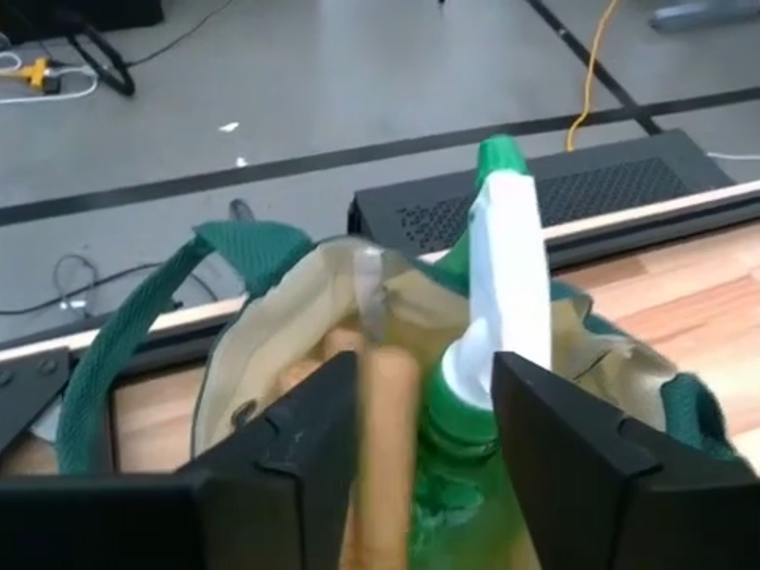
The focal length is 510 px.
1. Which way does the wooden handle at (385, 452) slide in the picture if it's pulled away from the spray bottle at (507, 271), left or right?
left
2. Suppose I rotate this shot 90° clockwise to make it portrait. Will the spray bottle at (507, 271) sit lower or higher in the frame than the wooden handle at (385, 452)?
lower
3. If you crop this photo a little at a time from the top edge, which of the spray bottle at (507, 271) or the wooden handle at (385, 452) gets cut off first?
the spray bottle
